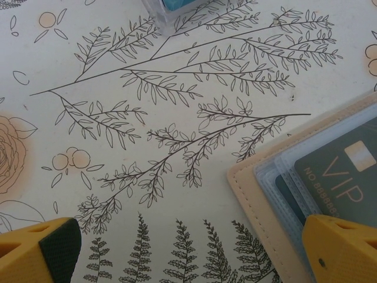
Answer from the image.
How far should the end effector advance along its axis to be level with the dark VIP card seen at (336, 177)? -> 10 millimeters
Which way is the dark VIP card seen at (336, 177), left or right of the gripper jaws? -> right
